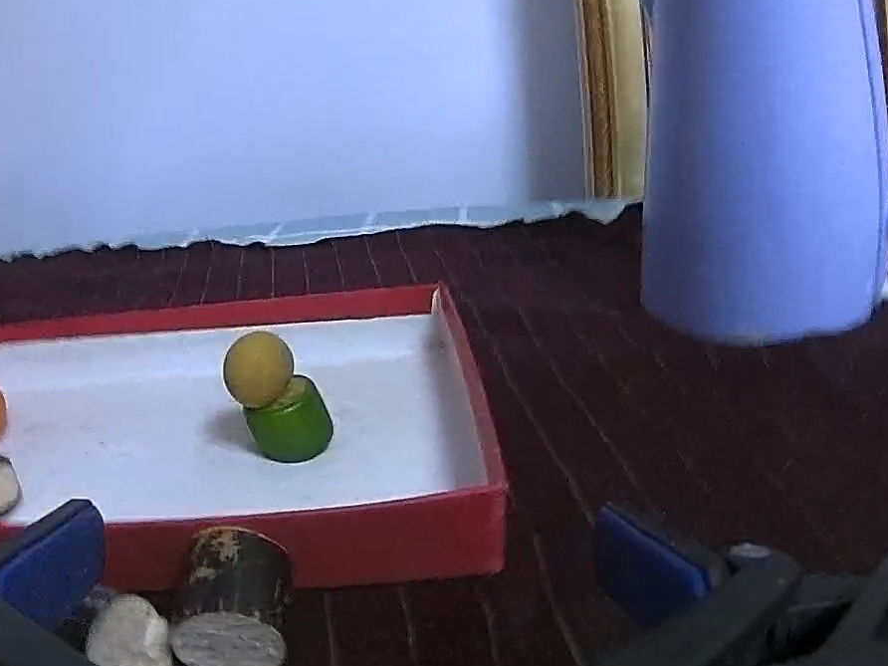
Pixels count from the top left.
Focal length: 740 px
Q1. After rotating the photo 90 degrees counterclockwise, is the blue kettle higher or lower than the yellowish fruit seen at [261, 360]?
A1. higher

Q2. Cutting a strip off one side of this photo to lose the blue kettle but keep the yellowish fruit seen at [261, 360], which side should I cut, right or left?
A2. right

